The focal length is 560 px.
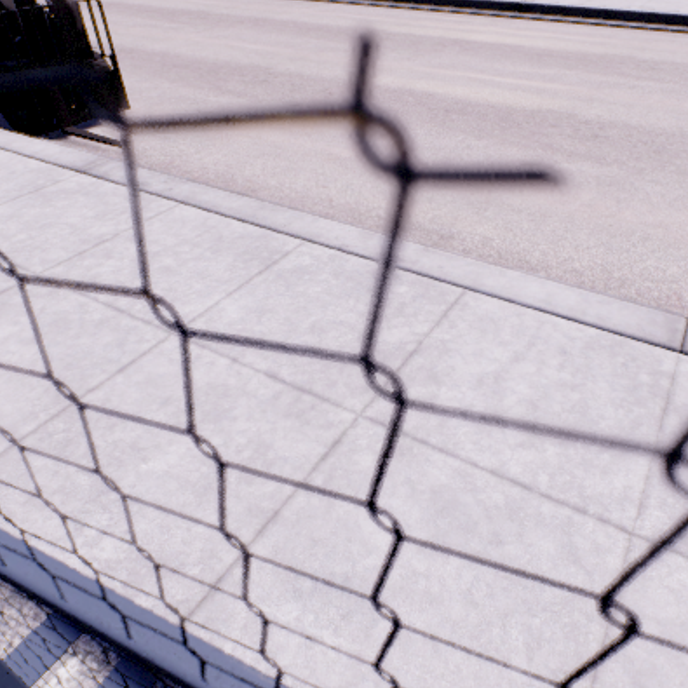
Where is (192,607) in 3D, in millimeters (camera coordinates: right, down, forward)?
(-518, 912, 2012)

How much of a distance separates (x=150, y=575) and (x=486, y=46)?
1086 centimetres

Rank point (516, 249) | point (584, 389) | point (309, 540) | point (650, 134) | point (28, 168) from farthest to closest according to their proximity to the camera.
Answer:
point (650, 134) → point (28, 168) → point (516, 249) → point (584, 389) → point (309, 540)

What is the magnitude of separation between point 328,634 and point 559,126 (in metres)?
6.49

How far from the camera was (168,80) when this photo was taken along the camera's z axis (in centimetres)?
870

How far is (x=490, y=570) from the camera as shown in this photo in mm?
2028

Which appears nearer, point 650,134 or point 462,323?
point 462,323

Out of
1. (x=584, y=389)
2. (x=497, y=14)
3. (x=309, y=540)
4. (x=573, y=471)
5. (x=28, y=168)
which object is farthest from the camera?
(x=497, y=14)

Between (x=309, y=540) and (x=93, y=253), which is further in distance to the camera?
(x=93, y=253)

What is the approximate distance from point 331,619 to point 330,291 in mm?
2009

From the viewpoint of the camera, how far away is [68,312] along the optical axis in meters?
3.46

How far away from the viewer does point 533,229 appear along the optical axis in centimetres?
456

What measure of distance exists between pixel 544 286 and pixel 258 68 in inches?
299

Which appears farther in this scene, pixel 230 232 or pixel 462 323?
pixel 230 232

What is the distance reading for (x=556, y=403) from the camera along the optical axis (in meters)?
2.65

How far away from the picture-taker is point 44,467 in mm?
2542

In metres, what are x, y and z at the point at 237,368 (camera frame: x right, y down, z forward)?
(-0.55, 0.12, 2.98)

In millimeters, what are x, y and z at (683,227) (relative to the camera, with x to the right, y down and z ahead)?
(2881, -989, 4478)

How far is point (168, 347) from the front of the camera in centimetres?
315

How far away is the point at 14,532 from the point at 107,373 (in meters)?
0.91

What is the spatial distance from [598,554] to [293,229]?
2.95 m

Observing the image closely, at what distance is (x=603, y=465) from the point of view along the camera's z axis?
2.35m

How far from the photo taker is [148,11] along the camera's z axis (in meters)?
14.1
